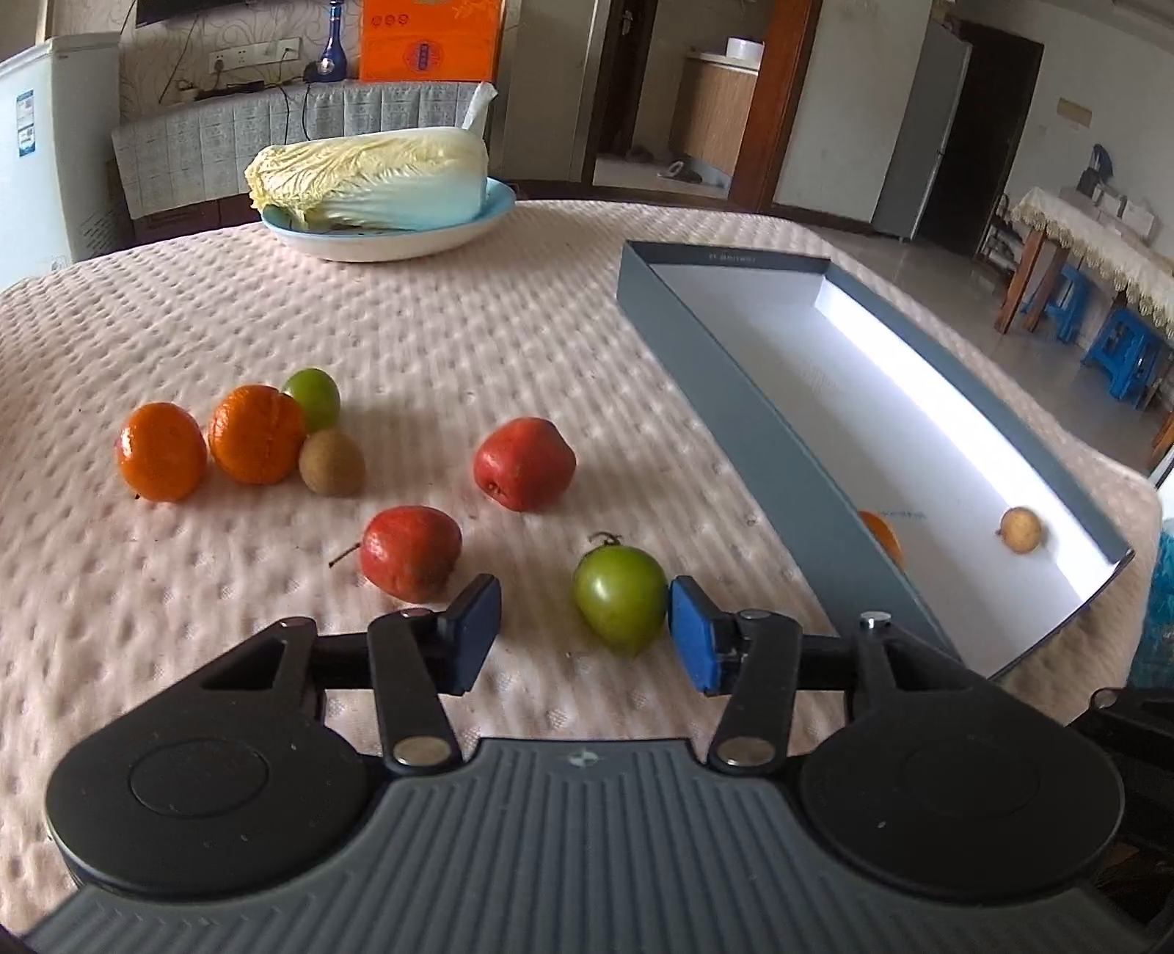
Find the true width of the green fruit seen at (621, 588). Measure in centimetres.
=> 3.2 centimetres
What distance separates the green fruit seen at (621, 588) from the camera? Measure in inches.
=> 5.9 inches
